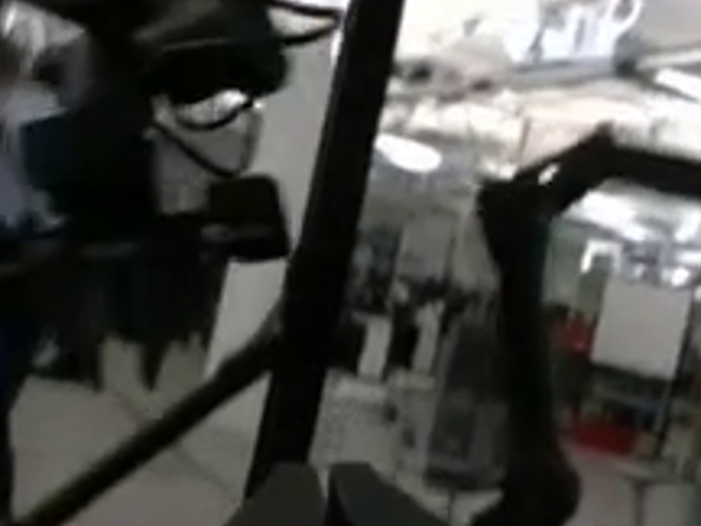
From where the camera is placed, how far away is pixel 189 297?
1.949ft

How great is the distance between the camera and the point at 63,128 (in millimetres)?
622

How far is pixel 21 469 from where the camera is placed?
74.5cm

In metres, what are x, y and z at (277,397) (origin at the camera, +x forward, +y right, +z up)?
(0.813, -0.058, -0.105)

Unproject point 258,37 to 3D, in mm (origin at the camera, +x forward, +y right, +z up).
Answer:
(611, -55, 129)

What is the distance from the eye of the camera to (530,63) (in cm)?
465.5

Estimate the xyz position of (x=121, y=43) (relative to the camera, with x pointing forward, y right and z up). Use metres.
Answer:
(0.641, -0.141, 0.133)

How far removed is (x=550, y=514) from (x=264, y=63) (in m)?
0.480

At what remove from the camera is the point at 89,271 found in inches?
24.31

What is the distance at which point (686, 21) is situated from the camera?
15.107 feet

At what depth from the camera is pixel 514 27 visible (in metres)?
4.645

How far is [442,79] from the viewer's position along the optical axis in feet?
14.973

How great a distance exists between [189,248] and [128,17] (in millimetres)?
158

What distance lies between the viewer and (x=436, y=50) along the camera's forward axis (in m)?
4.560
